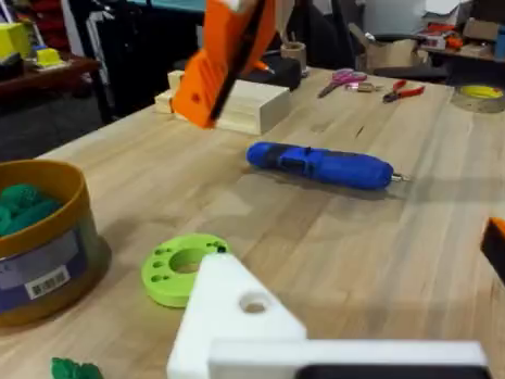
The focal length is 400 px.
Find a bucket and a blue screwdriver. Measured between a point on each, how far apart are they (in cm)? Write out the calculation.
Bucket: pixel (35, 269), depth: about 31.5 cm
Blue screwdriver: pixel (353, 169), depth: about 50.9 cm
Offset in the image plane: about 29.4 cm
Depth offset = 50.9 - 31.5 = 19.4 cm
Distance = sqrt(offset in the image plane^2 + depth offset^2) = sqrt(29.4^2 + 19.4^2) = 35.2 cm
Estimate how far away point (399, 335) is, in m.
0.339
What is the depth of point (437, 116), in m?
0.757
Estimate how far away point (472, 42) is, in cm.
211.8
